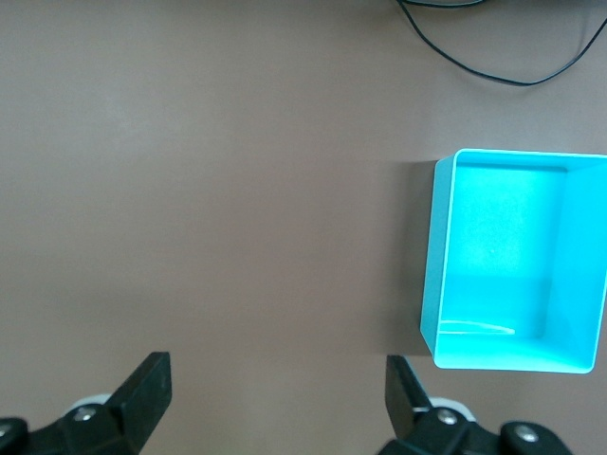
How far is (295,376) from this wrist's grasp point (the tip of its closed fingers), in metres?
0.53

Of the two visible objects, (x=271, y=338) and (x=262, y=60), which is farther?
(x=271, y=338)

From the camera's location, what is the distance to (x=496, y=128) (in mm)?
592

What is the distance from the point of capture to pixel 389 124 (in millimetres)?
589

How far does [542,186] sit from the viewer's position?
23.81 inches

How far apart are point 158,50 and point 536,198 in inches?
25.89

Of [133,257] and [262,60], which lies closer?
[262,60]

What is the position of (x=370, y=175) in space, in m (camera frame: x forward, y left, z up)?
(0.601, -0.106, 0.087)

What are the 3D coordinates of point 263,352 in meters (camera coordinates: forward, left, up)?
(0.642, 0.074, -0.216)

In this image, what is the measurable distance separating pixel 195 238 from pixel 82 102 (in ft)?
0.92

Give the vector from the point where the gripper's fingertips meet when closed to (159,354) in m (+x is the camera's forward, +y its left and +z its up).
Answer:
(-0.018, 0.047, 0.010)

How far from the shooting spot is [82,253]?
2.016 feet

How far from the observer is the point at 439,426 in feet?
0.33

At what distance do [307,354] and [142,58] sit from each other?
55.9 centimetres

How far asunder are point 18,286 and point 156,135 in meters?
0.35

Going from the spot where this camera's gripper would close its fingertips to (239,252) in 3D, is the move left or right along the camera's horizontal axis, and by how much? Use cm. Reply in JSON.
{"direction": "left", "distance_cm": 10.0}

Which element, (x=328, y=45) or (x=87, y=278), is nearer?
(x=328, y=45)

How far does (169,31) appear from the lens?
566 millimetres

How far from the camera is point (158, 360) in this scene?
0.14 meters

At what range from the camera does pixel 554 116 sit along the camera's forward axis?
58.9 centimetres

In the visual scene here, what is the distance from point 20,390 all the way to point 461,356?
0.76 metres

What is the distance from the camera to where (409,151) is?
0.60 m

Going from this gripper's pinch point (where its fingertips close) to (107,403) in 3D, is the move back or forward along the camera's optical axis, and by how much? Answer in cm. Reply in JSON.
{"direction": "back", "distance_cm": 5.1}

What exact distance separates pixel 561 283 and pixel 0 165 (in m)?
0.95

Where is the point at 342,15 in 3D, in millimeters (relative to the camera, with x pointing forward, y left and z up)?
(565, -58, 331)
